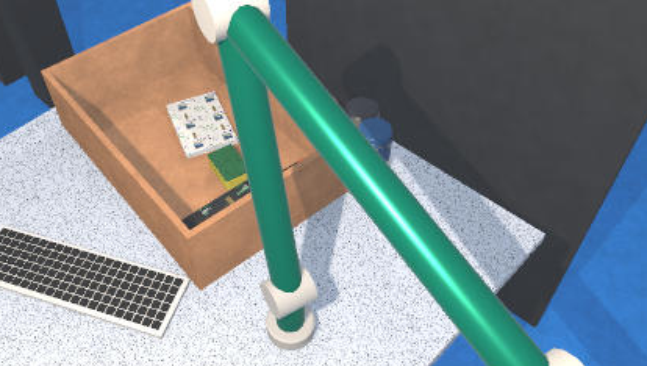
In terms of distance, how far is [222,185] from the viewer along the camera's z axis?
1398mm

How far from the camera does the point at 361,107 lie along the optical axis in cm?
140.8

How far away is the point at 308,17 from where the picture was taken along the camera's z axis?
203.0 cm

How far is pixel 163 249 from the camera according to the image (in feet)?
4.226

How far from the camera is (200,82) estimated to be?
1.620 metres

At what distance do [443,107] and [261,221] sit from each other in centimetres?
102.7

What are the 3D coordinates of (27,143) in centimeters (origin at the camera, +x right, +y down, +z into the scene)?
(-70.5, -9.4, 147.7)

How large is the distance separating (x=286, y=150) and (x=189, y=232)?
41.9 centimetres

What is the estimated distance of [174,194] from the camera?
1378 mm

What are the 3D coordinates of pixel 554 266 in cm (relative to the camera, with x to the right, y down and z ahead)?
(65.4, 23.9, 192.3)

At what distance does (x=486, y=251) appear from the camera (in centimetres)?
130.3

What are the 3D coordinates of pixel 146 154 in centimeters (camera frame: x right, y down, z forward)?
(-41.0, -6.6, 145.5)

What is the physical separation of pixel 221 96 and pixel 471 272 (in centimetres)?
105.0

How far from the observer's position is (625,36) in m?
1.373

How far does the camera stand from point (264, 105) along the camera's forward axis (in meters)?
0.839
